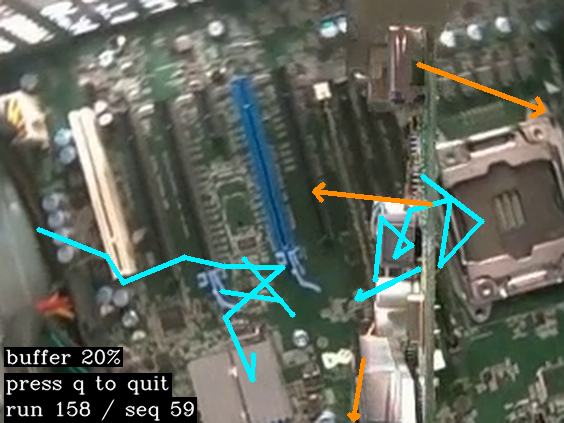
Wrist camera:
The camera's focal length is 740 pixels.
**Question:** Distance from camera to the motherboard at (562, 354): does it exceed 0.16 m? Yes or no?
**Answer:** yes

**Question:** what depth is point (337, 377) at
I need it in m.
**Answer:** approximately 0.377 m

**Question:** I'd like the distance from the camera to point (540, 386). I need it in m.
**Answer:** approximately 0.367 m

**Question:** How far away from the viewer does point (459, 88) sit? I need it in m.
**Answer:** approximately 0.371 m

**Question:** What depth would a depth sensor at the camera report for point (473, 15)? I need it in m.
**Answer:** approximately 0.373 m

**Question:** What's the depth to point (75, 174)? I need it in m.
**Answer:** approximately 0.387 m

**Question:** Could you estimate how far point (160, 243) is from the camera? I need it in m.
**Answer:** approximately 0.379 m

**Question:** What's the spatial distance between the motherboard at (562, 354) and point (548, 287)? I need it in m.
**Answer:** approximately 0.036 m

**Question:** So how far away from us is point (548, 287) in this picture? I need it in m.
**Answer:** approximately 0.367 m

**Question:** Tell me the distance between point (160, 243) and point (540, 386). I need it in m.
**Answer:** approximately 0.209 m

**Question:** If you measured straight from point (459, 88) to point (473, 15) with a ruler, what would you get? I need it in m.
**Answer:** approximately 0.039 m

